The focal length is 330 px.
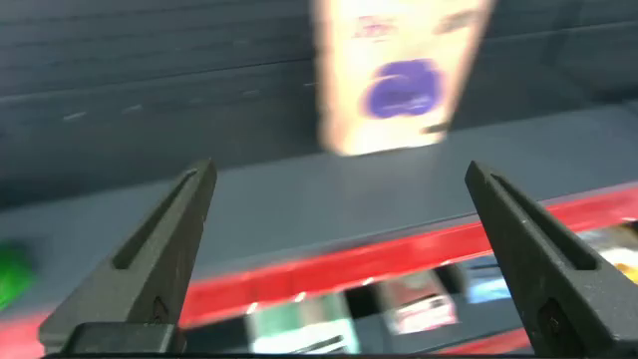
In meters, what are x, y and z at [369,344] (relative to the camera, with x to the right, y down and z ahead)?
(0.099, 0.313, 0.644)

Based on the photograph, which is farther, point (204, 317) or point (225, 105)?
point (225, 105)

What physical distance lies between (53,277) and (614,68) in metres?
0.83

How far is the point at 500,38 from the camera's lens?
54.9 cm

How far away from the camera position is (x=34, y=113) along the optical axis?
18.76 inches

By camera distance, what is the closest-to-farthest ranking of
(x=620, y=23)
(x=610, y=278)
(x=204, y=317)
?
(x=610, y=278) → (x=204, y=317) → (x=620, y=23)

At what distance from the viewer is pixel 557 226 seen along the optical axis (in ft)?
0.30

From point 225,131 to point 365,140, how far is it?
0.653ft

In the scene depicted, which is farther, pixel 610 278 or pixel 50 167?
pixel 50 167

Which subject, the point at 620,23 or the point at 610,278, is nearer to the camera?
the point at 610,278

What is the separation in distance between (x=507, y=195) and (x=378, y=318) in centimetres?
63.4

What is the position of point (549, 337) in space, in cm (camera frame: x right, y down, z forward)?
(5.9, 3.9, 8.4)

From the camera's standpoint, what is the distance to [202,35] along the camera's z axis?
1.499 feet

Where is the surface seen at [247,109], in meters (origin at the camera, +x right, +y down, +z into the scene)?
(-0.107, -0.113, 0.498)

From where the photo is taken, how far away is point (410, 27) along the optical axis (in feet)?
0.99

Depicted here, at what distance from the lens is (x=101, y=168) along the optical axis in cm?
41.9

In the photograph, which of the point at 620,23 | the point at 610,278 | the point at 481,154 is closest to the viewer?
the point at 610,278

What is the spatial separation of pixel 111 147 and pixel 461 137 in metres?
0.47

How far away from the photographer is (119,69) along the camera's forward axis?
46.2cm

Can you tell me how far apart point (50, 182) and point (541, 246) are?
1.644 ft

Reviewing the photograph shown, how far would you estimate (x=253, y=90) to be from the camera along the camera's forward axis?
512mm

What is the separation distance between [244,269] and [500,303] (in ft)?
2.03

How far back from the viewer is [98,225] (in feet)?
1.15
